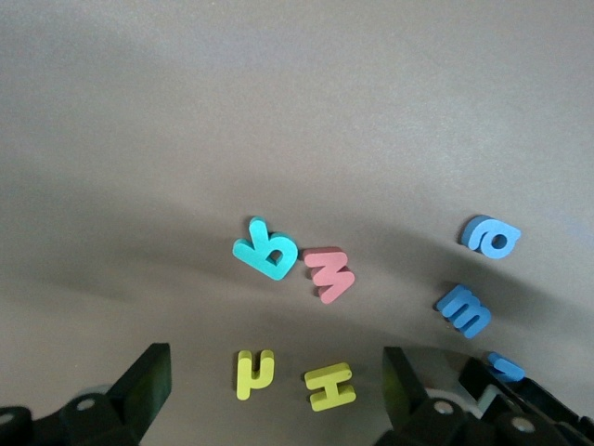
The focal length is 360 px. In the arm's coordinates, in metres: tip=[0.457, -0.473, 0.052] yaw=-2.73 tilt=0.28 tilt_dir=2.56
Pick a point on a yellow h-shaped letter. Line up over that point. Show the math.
Yellow h-shaped letter: at (335, 395)
Where the gripper would land: (267, 297)
Gap right in the image ≈ 0.043 m
Gap up in the image ≈ -0.077 m
Image right, in the arm's axes = (cos(yaw), sin(yaw)) = (cos(-2.73), sin(-2.73)) = (-0.916, -0.400)
Image up, in the arm's axes = (-sin(yaw), cos(yaw)) = (0.400, -0.916)
Move = gap right × image right + gap up × image up = 0.043 × (-0.916, -0.400) + (-0.077) × (0.400, -0.916) = (-0.070, 0.053) m
Goal = tip + move = (0.457, -0.473) + (-0.070, 0.053) = (0.387, -0.420) m
Distance to move = √((-0.070)² + 0.053²) = 0.088 m
Lined up before the move (within 0.02 m)? 0.088 ≥ 0.02, so no
